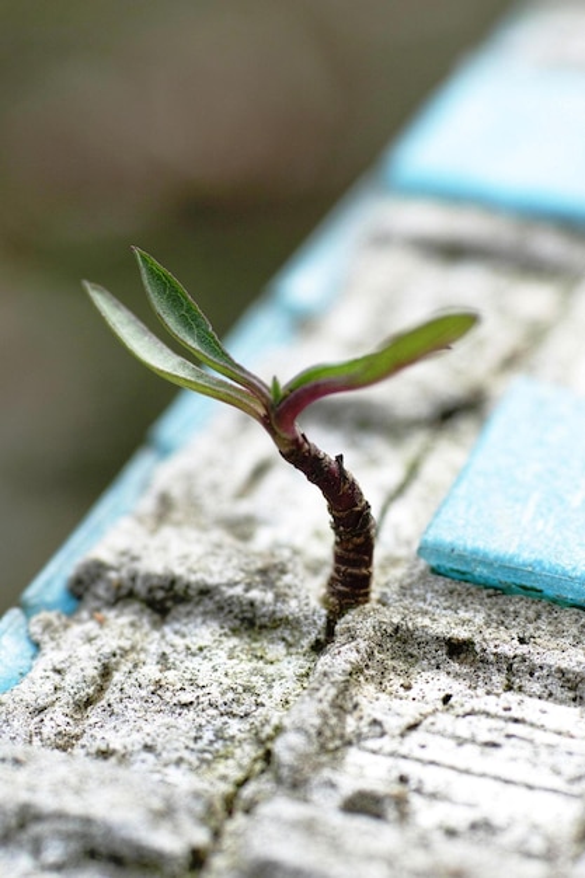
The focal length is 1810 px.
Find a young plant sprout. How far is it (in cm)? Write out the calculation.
Location: (279, 403)
Edge pixels: (136, 257), (375, 523)
Apparent span = √((375 − 136)² + (523 − 257)²) = 358 px
Physical span ≈ 5.4 cm
Depth = focal length × physical span ÷ apparent span = 1810 × 5.4 ÷ 358 = 27.3 cm
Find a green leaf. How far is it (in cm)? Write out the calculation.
Location: (373, 362)
Edge pixels: (278, 407), (477, 317)
Apparent span = √((477 − 278)² + (407 − 317)²) = 218 px
Physical span ≈ 3.2 cm
Depth = focal length × physical span ÷ apparent span = 1810 × 3.2 ÷ 218 = 26.6 cm
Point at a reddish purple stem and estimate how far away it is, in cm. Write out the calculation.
Location: (341, 523)
Edge pixels: (303, 434), (359, 603)
Apparent span = √((359 − 303)² + (603 − 434)²) = 178 px
Physical span ≈ 2.9 cm
Depth = focal length × physical span ÷ apparent span = 1810 × 2.9 ÷ 178 = 29.5 cm
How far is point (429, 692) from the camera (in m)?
0.280
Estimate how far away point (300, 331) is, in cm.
39.5
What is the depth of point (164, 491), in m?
0.338
